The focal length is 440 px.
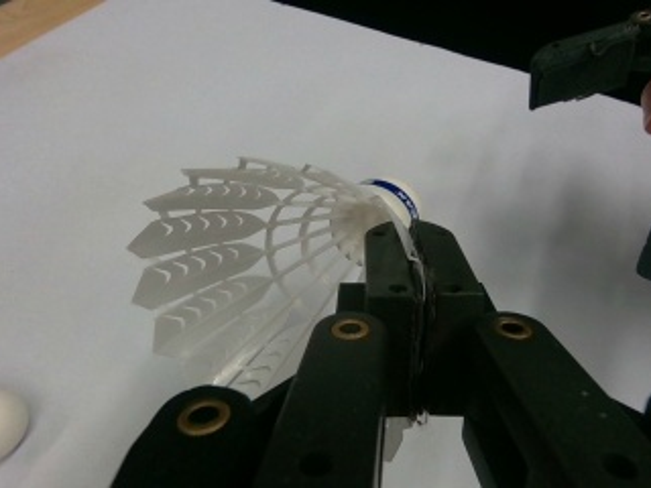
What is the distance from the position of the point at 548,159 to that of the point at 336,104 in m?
0.146

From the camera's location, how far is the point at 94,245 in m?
0.226

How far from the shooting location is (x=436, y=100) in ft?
1.018

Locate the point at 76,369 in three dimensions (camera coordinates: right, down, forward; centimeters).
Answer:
(-10.1, 5.1, 18.8)

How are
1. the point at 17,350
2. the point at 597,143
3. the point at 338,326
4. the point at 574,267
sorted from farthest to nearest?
1. the point at 597,143
2. the point at 574,267
3. the point at 17,350
4. the point at 338,326

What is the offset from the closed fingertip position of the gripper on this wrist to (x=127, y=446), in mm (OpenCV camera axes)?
(-94, 69, 58)

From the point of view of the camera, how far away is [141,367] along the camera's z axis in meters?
0.188

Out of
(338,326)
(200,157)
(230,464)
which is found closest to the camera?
(230,464)

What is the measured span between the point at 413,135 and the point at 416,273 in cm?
21.7

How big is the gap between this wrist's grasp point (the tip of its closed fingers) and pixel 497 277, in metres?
0.130

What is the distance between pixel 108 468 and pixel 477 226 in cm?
20.2

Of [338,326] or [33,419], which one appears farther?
[33,419]

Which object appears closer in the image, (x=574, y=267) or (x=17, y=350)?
(x=17, y=350)

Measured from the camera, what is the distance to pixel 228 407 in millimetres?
60

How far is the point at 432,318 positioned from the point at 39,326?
0.187 metres

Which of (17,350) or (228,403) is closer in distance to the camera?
(228,403)

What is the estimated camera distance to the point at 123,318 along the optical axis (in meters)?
0.202

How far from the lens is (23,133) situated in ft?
0.900

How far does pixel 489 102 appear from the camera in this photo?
31.2 centimetres

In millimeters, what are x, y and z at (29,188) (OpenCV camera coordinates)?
(-157, -30, 247)

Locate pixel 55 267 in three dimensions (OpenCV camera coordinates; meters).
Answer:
(-0.126, 0.011, 0.217)

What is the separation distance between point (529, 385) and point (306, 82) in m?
0.296

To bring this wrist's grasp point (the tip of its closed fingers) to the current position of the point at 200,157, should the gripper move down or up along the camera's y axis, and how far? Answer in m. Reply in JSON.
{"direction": "up", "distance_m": 0.058}

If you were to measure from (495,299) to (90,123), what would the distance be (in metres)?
0.259

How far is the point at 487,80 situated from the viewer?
1.075 feet

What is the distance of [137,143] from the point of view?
10.72 inches

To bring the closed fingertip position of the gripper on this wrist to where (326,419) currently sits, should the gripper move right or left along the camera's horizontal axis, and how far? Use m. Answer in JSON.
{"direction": "left", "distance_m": 0.020}
